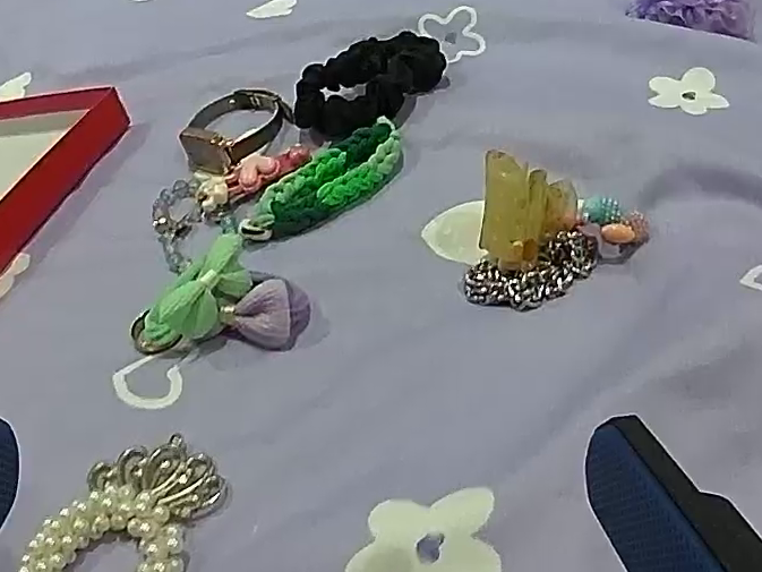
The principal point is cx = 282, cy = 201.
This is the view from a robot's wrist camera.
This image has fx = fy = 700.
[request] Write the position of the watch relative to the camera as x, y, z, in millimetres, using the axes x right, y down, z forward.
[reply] [-51, -37, 374]
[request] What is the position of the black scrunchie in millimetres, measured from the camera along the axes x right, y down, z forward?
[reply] [57, -82, 358]
